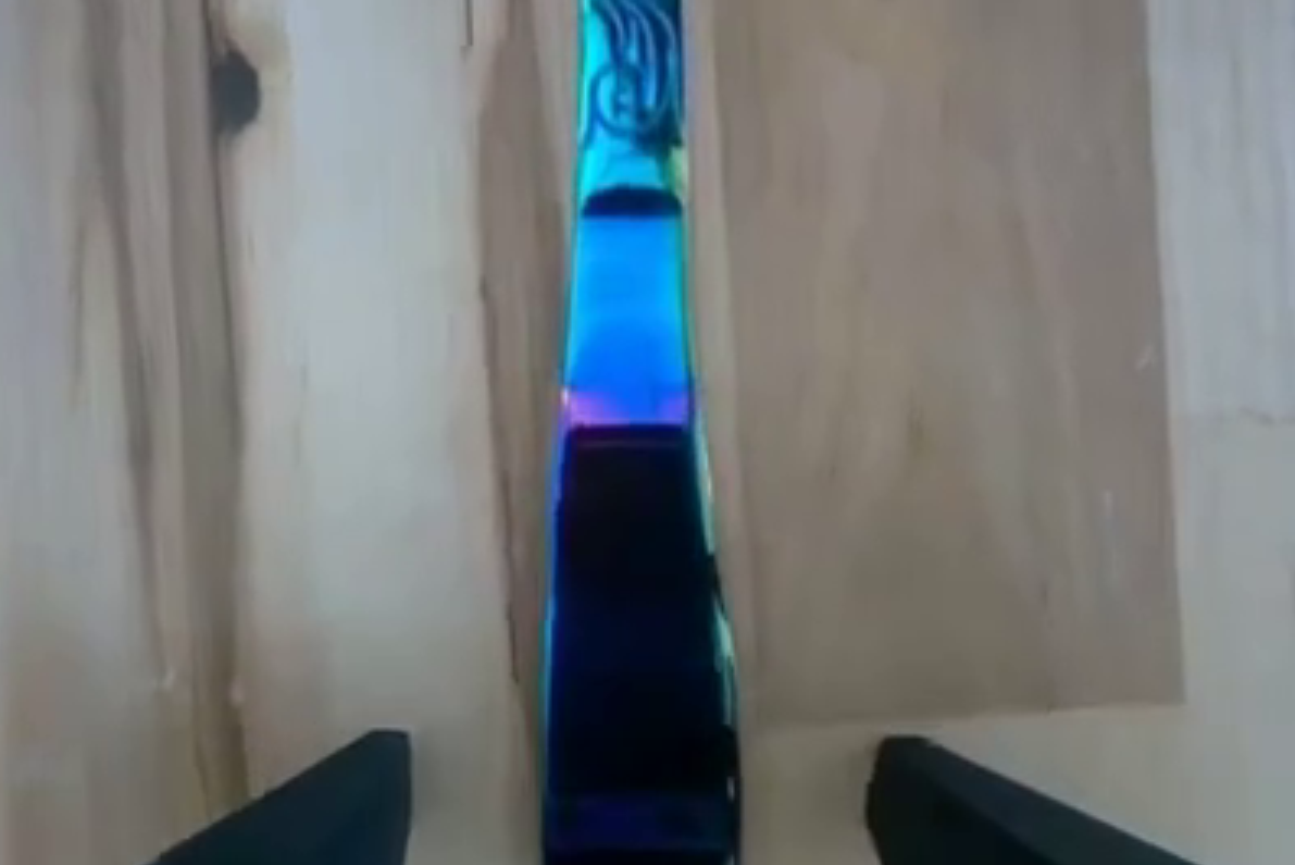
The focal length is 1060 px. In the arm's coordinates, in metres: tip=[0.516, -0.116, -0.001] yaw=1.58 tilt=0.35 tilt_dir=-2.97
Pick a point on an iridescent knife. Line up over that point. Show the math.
Iridescent knife: at (637, 781)
Where the gripper would land: (632, 775)
Error right in the picture ≈ 0.000 m
Error up in the picture ≈ 0.001 m
Picture right, in the arm's axes = (cos(yaw), sin(yaw)) = (cos(1.58), sin(1.58)) = (-0.009, 1.000)
Picture up, in the arm's axes = (-sin(yaw), cos(yaw)) = (-1.000, -0.009)
Move = error right × picture right + error up × picture up = 0.000 × (-0.009, 1.000) + 0.001 × (-1.000, -0.009) = (-0.001, 0.000) m
Goal = tip + move = (0.516, -0.116) + (-0.001, 0.000) = (0.515, -0.116) m
Length of the move = √((-0.001)² + 0.000²) = 0.001 m
Lined up before the move (within 0.02 m)? 0.001 < 0.02, so yes
